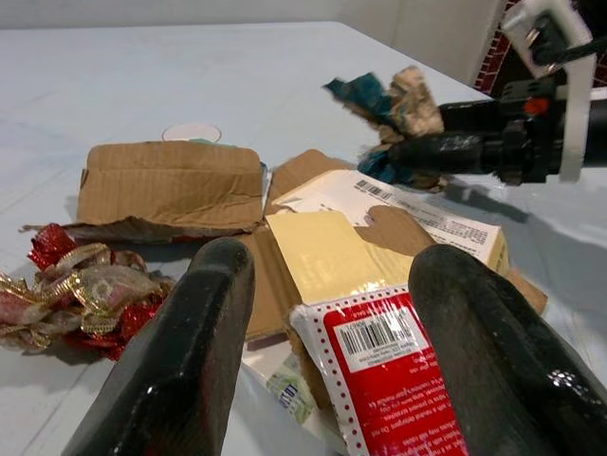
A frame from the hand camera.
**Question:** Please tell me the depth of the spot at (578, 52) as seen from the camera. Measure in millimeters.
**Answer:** 192

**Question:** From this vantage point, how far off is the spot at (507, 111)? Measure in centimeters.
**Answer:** 24.3

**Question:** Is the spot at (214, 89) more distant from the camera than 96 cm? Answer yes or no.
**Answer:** No

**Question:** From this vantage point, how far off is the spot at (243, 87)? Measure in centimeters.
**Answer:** 43.4

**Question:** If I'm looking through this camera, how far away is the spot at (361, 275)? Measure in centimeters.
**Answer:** 16.3

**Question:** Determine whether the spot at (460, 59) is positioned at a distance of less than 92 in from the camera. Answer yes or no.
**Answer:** Yes

